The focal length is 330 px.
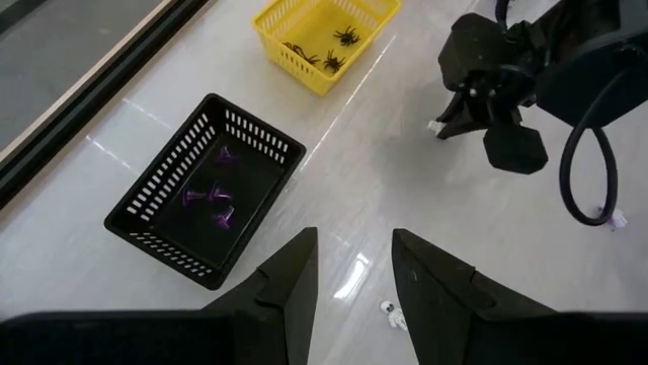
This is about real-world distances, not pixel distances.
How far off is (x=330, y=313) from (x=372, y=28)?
0.356m

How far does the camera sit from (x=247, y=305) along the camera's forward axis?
5.9cm

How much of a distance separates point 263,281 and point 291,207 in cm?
28.8

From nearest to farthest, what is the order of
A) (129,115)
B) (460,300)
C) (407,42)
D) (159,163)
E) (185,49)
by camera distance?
(460,300) → (159,163) → (129,115) → (185,49) → (407,42)

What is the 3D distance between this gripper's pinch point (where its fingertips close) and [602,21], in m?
0.237

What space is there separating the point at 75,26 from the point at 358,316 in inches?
61.62

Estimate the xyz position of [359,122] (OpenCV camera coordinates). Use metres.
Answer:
(0.040, -0.078, 0.400)

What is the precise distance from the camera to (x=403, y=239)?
0.095 m

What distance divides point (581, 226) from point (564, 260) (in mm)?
54

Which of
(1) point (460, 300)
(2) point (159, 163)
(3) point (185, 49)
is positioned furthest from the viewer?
(3) point (185, 49)

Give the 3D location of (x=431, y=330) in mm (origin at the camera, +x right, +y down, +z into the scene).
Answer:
(24, 33, 76)

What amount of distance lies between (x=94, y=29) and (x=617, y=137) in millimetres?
1640

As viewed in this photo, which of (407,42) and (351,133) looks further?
(407,42)

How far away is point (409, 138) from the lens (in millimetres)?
404

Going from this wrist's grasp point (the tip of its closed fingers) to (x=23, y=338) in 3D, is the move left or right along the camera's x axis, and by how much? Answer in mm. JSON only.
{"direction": "left", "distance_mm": 43}

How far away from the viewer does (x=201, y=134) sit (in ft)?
1.094

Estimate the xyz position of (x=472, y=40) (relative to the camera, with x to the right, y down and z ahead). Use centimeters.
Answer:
(13.2, -13.2, 29.5)

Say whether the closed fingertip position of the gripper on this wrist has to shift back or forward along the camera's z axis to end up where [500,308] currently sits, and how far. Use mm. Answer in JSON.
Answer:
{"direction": "back", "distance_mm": 52}

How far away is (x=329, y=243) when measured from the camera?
352 millimetres

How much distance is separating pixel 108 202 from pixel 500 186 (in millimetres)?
443

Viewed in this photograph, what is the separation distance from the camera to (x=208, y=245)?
0.326 m

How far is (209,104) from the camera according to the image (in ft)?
1.050

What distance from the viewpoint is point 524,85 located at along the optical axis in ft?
0.983

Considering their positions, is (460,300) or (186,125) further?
(186,125)

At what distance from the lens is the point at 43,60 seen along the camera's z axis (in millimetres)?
1204

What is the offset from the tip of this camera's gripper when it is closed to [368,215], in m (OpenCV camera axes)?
(0.036, 0.014, 0.258)

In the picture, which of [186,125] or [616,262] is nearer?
[186,125]
